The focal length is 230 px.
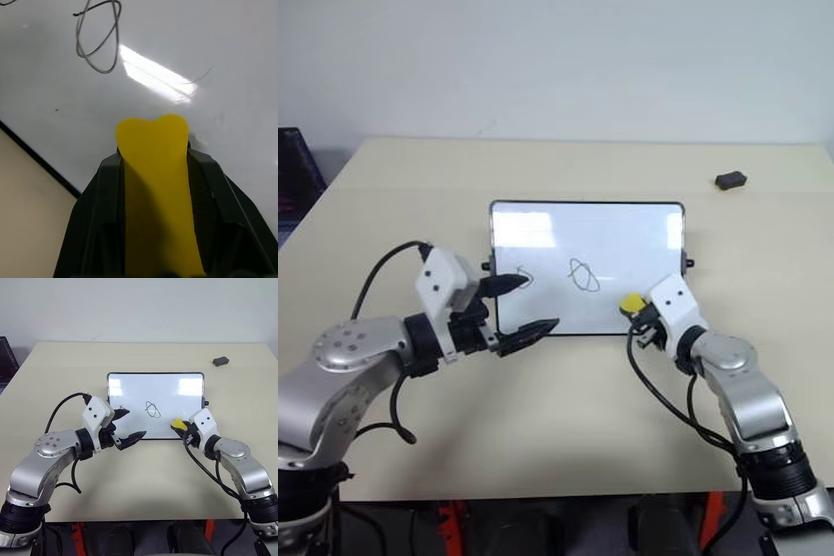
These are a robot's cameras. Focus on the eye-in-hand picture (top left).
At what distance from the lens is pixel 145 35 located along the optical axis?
129 millimetres

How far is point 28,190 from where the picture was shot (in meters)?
0.139

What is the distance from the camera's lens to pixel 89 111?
0.136 metres

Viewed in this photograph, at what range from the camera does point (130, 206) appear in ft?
0.290

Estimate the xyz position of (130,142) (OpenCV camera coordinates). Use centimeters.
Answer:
(-0.4, 0.1, 9.5)

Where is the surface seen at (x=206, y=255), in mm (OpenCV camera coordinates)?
(21, 36, 71)

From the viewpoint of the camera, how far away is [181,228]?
0.277 feet

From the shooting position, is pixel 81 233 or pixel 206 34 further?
pixel 206 34

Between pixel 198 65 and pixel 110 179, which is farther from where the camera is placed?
pixel 198 65

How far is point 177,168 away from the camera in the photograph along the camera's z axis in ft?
0.296

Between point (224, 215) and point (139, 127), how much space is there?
0.158 feet

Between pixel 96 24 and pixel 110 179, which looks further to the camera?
pixel 96 24

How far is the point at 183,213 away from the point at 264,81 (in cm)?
7.4

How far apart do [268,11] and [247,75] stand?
0.105ft

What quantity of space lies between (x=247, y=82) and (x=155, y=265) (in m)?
0.092

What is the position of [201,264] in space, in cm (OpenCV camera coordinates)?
(2.1, 4.3, 7.8)

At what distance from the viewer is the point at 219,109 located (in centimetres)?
11.5

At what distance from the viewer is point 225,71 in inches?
4.52

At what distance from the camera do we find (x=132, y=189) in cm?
9.0

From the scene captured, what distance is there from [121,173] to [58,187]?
7.0cm

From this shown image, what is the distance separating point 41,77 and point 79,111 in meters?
0.039
